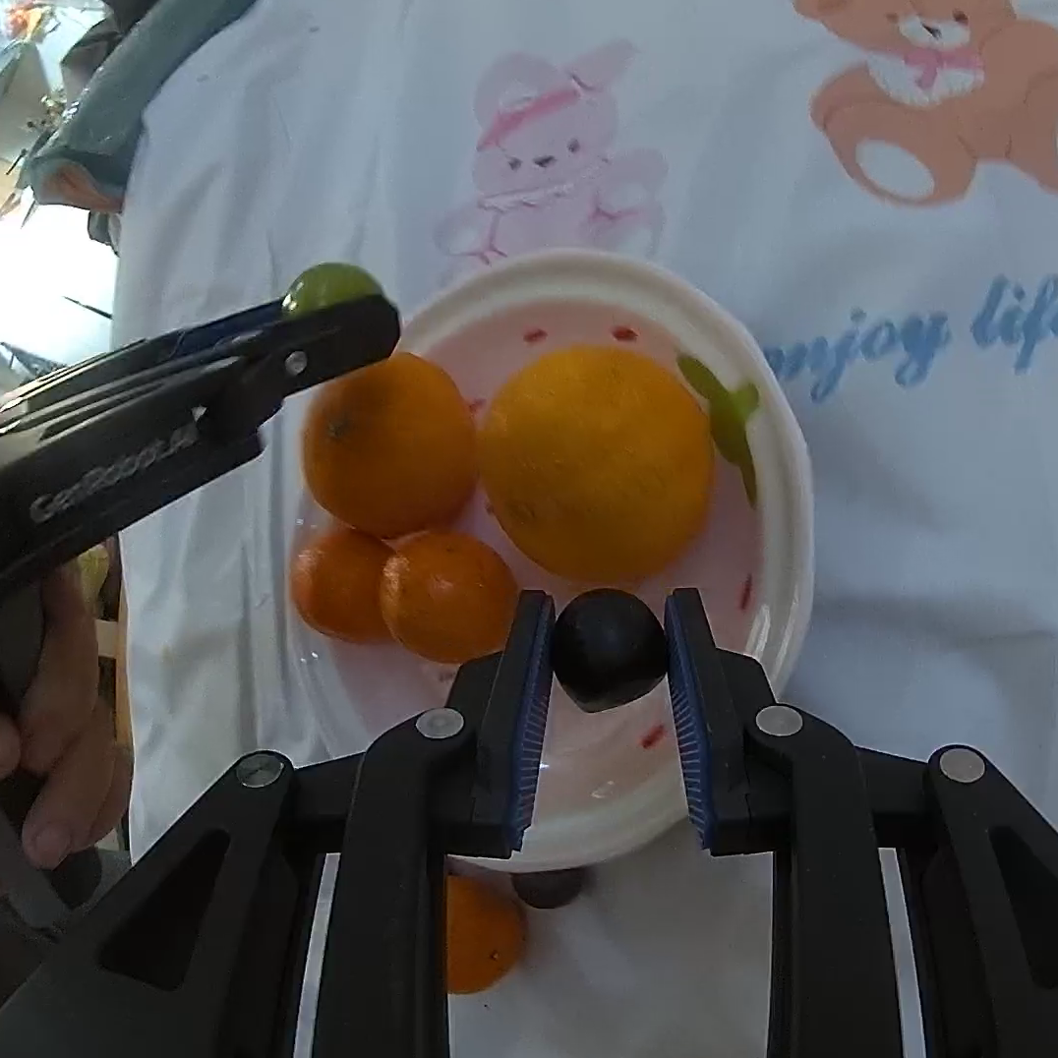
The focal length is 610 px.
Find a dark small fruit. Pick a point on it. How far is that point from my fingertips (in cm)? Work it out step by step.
Where the fingertips would meet: at (614, 622), depth: about 12.9 cm
Dark small fruit: at (609, 642), depth: about 10.8 cm
Ahead = object depth - fingertip depth = 10.8 - 12.9 = -2.1 cm
Right of the fingertips: about -0.1 cm
Down from the fingertips: about -0.2 cm
Distance = sqrt(ahead^2 + right^2 + down^2) = sqrt((-2.1)^2 + (-0.1)^2 + (-0.2)^2) = 2.1 cm
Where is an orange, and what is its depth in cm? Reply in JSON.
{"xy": [389, 434], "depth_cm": 18.0}
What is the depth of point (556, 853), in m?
0.14
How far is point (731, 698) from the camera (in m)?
0.08
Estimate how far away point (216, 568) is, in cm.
25.8
